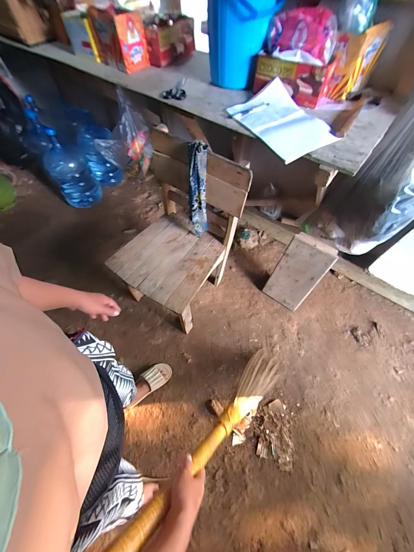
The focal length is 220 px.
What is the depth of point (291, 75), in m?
0.70
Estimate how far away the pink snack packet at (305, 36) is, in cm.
66.8
